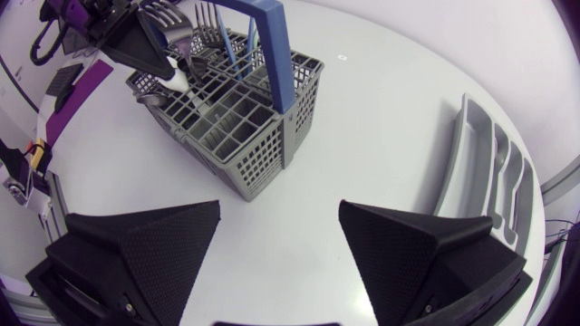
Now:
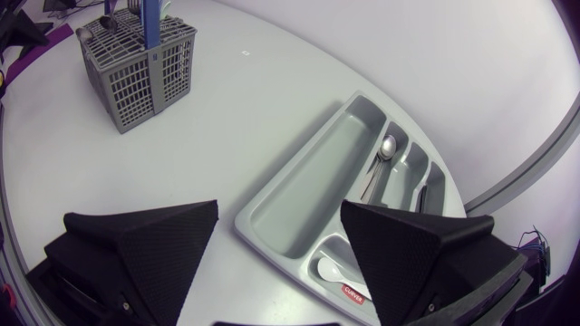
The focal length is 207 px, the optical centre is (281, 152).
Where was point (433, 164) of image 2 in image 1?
[525, 160]
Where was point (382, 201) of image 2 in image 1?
[495, 207]
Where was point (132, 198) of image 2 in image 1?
[293, 274]
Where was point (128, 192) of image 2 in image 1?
[285, 268]
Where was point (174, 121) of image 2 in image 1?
[309, 171]
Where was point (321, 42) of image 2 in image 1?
[399, 25]
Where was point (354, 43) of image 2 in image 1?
[434, 24]
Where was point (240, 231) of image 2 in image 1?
hidden
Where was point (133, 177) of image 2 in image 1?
[286, 250]
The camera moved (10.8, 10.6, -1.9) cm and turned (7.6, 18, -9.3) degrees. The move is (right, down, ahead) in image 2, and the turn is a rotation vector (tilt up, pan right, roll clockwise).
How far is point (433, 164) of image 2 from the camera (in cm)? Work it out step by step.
Same point in image 1: (525, 160)
Lens distortion: too large to triangulate
Estimated depth ≈ 35.6 cm
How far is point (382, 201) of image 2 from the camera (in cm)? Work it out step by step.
Same point in image 1: (495, 207)
Lens distortion: too large to triangulate
Estimated depth ≈ 29.0 cm
